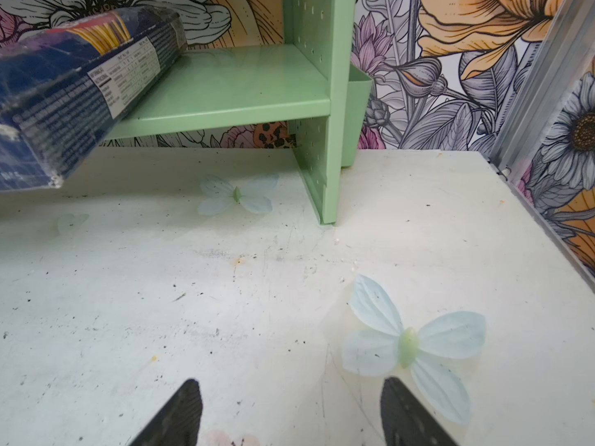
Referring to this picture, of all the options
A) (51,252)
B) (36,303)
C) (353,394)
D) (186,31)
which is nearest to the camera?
(353,394)

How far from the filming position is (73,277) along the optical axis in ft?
0.824

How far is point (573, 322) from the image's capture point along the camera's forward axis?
218mm

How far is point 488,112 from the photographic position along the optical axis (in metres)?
0.408

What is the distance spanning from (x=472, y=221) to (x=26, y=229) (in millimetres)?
489

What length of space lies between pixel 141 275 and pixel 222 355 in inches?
4.47

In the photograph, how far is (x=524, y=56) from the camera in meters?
0.366

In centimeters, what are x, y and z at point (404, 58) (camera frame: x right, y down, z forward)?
(13.8, -19.9, 37.3)

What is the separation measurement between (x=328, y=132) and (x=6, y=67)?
0.181 metres

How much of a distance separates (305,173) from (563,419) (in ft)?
0.975

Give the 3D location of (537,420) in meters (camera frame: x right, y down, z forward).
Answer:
(0.149, 0.115, 0.170)

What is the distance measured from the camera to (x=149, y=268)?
25.8 centimetres

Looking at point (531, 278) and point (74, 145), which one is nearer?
point (74, 145)

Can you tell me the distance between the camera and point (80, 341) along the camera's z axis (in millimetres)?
206

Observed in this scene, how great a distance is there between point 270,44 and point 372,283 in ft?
0.950

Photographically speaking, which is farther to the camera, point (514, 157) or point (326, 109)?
point (514, 157)

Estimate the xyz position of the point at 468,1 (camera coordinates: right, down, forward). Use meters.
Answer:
(0.197, -0.239, 0.336)

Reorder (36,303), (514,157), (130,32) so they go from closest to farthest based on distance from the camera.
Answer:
(130,32) < (36,303) < (514,157)

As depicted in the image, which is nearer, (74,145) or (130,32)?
(74,145)

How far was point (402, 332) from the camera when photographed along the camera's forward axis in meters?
0.212

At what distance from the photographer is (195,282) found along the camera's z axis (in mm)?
247

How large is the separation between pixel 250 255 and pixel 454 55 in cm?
35.1

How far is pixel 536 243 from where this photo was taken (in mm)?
279
